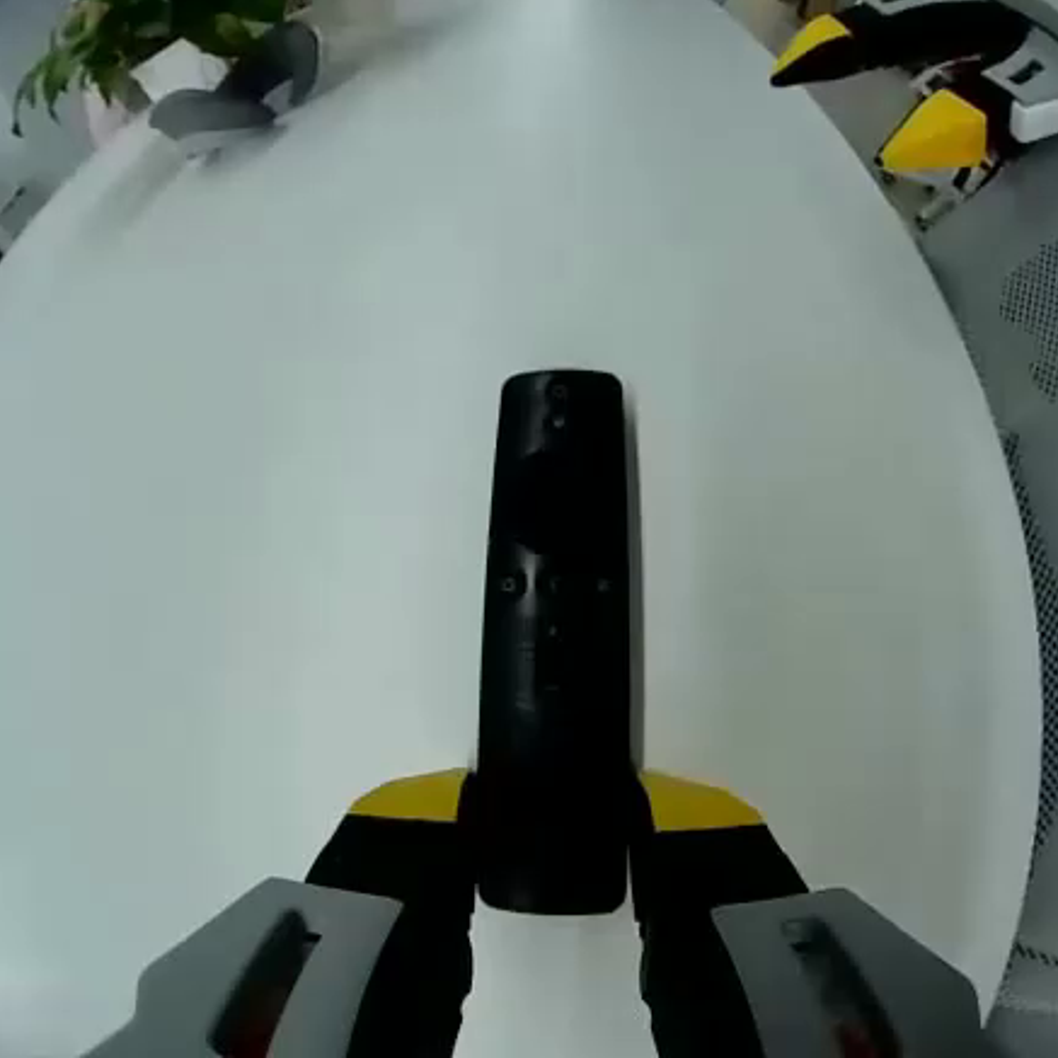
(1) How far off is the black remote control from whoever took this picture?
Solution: 10.5cm.
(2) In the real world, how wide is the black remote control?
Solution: Somewhere near 3.5cm.
